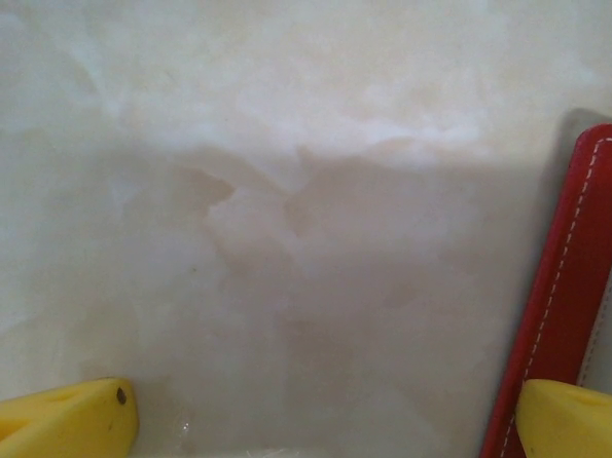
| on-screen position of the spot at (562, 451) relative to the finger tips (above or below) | below |
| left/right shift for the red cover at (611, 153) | right 6.2 cm |
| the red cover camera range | 8.8 cm |
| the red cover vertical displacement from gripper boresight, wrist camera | up 5.2 cm |
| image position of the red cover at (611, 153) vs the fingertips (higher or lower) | higher |
